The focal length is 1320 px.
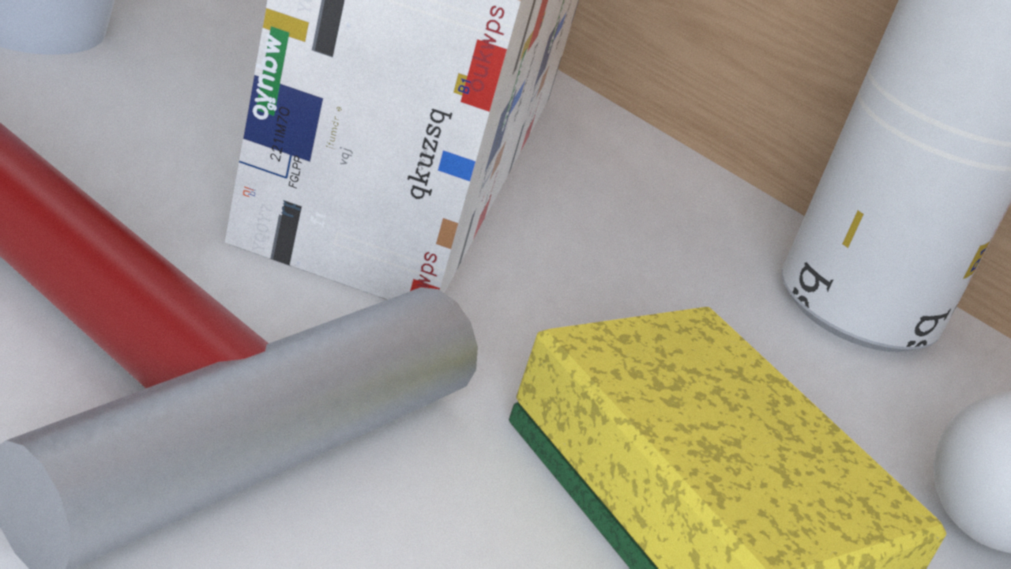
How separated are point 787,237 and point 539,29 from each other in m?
0.130

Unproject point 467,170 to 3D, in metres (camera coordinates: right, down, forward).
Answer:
(-0.009, -0.029, 0.331)

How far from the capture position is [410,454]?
0.997 feet

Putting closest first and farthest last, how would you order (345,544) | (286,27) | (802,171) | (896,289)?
(345,544) < (286,27) < (896,289) < (802,171)

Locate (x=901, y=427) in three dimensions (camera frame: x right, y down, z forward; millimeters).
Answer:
(110, 40, 369)

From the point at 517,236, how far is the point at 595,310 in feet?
0.130

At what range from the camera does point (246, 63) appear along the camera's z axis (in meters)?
0.457

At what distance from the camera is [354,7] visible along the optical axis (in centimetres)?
31.7

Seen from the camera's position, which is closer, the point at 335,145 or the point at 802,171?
the point at 335,145

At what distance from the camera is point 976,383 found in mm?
401

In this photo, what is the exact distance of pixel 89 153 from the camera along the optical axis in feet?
1.243

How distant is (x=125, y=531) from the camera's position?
0.799 ft

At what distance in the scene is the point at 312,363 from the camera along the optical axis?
0.916 ft

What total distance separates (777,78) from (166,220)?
222 millimetres

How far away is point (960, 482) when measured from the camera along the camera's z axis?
0.318 meters

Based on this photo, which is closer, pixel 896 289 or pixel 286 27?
pixel 286 27

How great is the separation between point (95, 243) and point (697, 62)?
258 millimetres

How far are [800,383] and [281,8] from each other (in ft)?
0.577

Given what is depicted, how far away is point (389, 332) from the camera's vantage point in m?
0.296

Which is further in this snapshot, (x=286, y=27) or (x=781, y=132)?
(x=781, y=132)

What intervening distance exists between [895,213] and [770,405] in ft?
0.323

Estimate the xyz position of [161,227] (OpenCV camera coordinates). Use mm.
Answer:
(-93, -15, 356)

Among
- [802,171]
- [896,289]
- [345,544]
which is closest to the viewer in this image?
[345,544]
